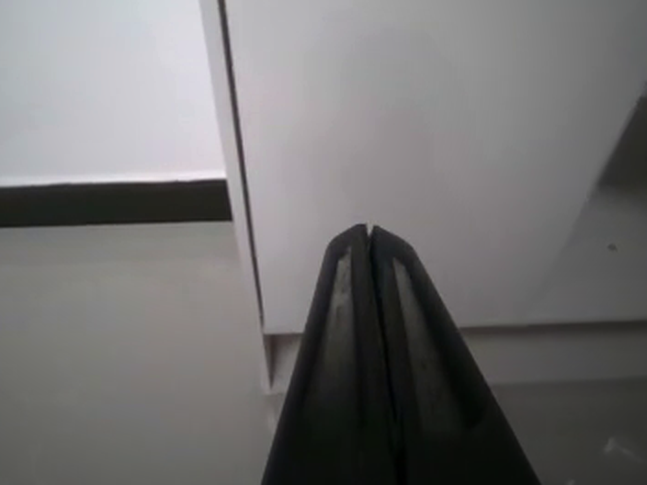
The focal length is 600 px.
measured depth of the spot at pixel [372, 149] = 12 inches
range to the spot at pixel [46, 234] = 24 inches
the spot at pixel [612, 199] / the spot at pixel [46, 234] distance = 21 inches
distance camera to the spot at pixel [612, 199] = 20 inches
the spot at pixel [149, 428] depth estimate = 20 inches
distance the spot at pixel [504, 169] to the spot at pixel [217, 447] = 13 inches
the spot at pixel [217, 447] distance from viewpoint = 19 inches
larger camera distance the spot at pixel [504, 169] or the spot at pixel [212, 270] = The spot at pixel [212, 270]
